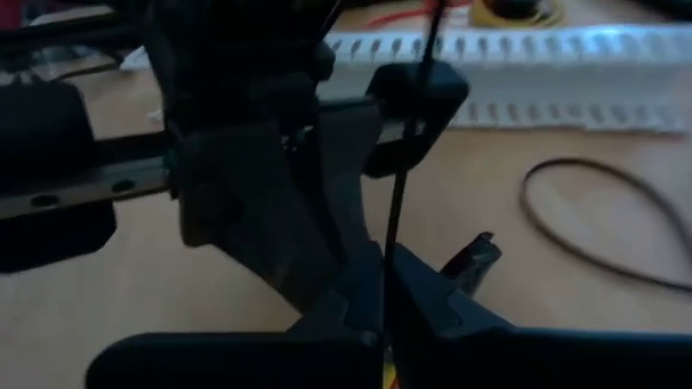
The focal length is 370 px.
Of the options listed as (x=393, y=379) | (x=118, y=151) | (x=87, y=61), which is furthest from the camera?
(x=87, y=61)

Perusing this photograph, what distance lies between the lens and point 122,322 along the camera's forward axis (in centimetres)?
18.8

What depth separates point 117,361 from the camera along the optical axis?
36mm

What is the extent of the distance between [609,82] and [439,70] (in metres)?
0.14

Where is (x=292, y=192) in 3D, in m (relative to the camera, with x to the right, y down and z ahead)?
(-0.018, -0.001, 0.129)

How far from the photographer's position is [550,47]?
0.752 ft

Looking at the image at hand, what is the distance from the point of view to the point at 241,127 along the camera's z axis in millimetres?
118

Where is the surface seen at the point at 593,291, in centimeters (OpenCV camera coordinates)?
(11.7, 4.6, 17.4)

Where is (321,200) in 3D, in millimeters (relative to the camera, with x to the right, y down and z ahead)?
(-9, 2, 138)

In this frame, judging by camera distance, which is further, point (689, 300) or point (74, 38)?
point (74, 38)

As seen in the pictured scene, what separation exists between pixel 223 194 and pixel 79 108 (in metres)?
0.05

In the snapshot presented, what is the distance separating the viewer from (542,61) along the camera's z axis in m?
0.23

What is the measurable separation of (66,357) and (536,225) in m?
0.25

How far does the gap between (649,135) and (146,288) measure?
324 millimetres

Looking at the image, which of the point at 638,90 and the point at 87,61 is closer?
the point at 638,90

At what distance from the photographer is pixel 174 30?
0.12 m

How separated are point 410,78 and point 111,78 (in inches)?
13.70

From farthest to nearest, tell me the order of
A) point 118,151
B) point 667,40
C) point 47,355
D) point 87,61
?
point 87,61 → point 667,40 → point 47,355 → point 118,151

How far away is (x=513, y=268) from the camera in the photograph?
186 millimetres

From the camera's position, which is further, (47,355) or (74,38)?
(74,38)

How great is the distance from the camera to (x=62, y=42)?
1.282ft

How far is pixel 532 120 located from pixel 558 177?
5.3 centimetres

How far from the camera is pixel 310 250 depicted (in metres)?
0.13
